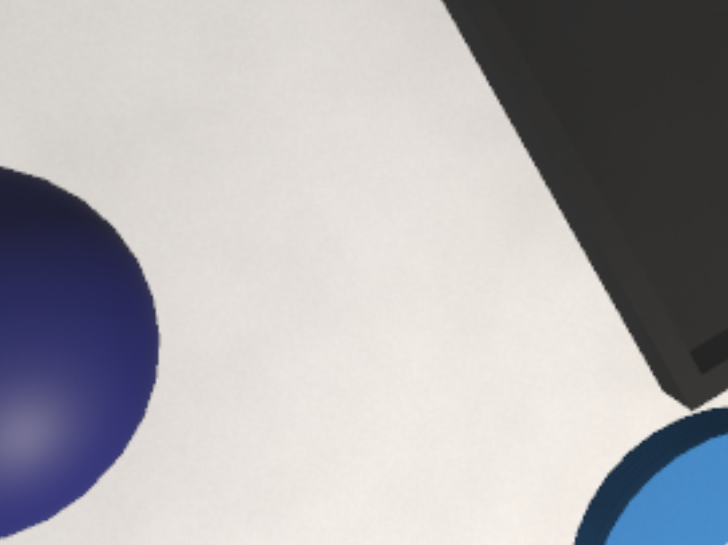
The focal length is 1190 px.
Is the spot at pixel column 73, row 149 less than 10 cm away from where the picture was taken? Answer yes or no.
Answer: no
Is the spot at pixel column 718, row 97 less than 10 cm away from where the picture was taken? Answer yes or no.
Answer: no
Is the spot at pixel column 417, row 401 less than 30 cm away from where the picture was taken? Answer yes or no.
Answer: yes
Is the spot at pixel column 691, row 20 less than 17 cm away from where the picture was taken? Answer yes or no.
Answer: no
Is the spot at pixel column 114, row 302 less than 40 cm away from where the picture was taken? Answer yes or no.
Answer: yes
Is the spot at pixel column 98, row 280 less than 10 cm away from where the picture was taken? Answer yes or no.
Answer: no
